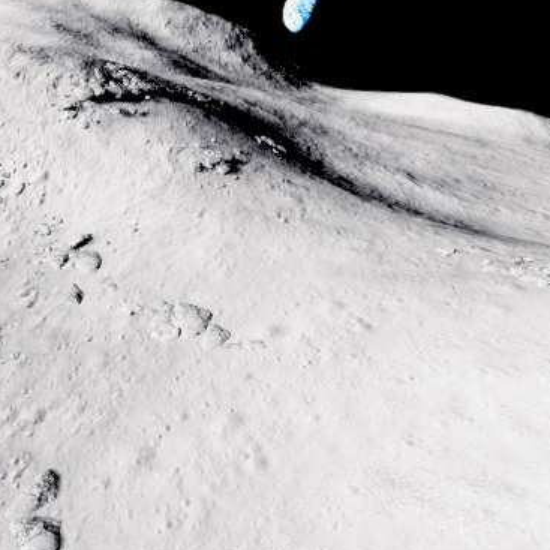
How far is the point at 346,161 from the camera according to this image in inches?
2371

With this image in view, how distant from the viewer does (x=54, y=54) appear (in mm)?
44324

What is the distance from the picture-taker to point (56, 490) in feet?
47.1

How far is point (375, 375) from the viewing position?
1781 cm

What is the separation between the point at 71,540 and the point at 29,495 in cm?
232

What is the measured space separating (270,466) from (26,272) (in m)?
19.6

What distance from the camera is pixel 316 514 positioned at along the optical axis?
12.9 metres

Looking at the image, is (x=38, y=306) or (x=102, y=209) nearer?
(x=38, y=306)

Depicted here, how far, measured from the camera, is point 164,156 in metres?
37.0

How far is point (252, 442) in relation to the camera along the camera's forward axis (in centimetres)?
1586

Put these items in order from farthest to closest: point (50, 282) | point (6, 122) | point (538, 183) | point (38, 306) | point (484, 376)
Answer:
point (538, 183) > point (6, 122) > point (50, 282) > point (38, 306) > point (484, 376)

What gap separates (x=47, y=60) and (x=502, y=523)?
48.1m

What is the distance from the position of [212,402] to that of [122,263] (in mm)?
13161

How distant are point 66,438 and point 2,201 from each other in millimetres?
21369

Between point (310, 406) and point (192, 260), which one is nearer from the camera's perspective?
point (310, 406)

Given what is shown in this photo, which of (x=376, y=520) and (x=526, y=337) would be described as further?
(x=526, y=337)

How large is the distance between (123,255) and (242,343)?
11387 mm

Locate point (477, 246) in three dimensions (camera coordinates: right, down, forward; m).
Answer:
(11.48, -1.74, 28.98)

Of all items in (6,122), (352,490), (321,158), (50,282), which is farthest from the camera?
(321,158)

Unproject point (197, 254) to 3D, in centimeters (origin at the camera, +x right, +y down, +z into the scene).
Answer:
(-480, -132, 2864)

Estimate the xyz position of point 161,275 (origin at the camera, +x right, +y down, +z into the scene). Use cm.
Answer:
(-658, -4, 2687)

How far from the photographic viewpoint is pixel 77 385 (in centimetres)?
1923

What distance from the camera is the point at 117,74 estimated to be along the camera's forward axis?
4353cm
